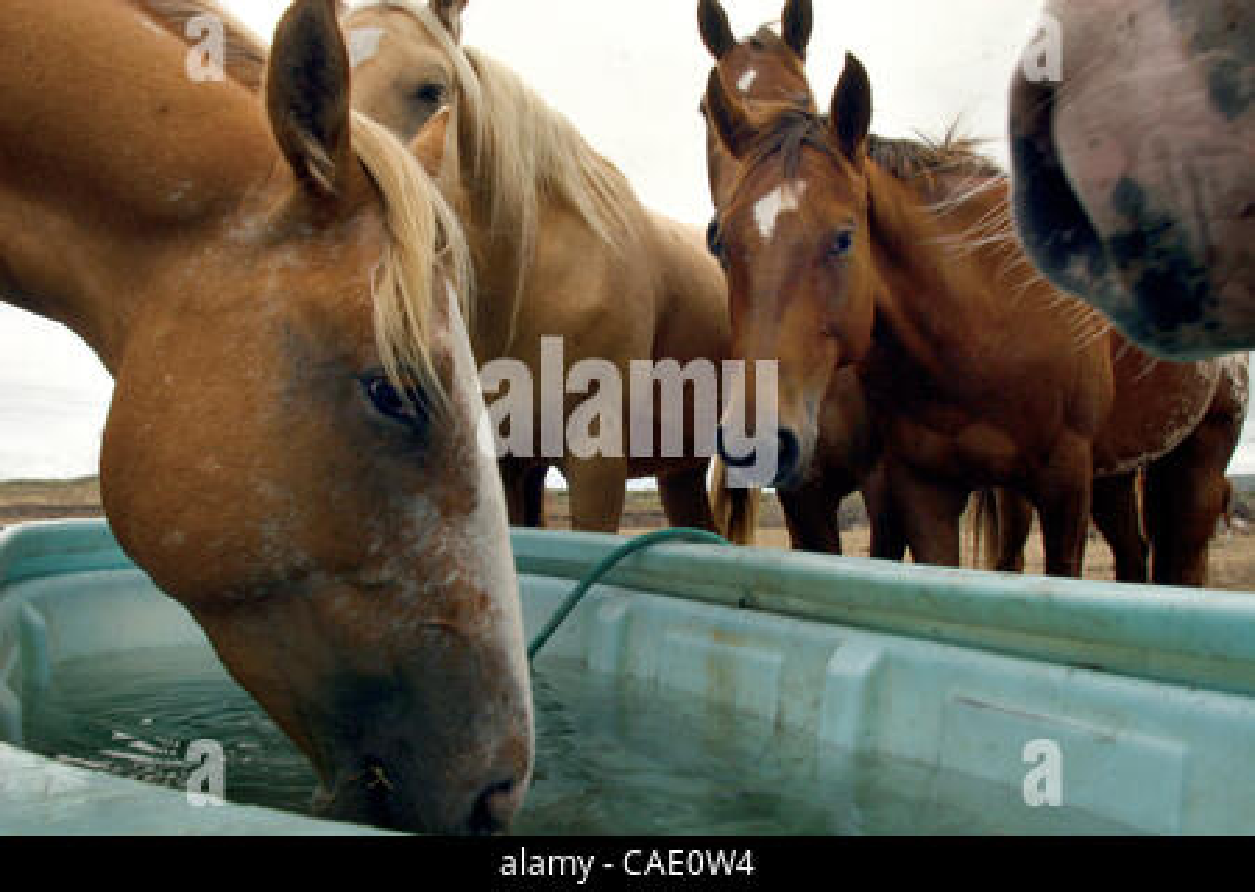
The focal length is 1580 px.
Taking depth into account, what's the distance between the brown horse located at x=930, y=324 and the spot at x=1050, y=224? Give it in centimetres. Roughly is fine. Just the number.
152

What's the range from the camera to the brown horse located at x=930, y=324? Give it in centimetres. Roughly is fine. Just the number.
317

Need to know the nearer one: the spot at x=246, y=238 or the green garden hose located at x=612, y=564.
spot at x=246, y=238

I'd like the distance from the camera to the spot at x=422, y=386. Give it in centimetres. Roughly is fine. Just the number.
193

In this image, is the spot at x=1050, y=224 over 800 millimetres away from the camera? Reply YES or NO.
YES

